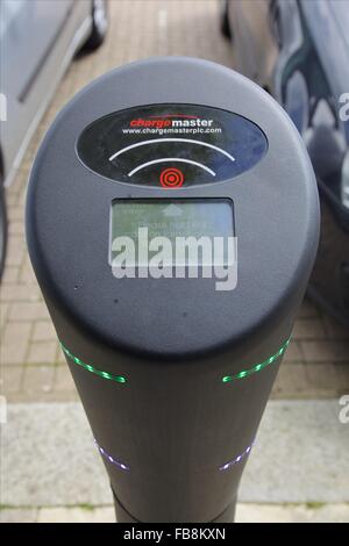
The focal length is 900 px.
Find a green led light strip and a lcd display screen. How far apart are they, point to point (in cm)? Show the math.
Green led light strip: at (257, 365), depth ≈ 66.4 cm
Lcd display screen: at (172, 230), depth ≈ 65.1 cm
Gap across the image ≈ 11.7 cm
Depth gap = 66.4 − 65.1 = 1.3 cm
Total distance = √(gap across the image² + depth gap²) = √(11.7² + 1.3²) = 11.8 cm
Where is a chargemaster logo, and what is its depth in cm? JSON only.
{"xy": [171, 124], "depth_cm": 68.6}
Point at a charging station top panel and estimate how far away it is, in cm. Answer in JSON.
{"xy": [173, 206], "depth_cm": 66.0}
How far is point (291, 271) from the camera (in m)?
0.638
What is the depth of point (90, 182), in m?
0.663
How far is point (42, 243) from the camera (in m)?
0.650
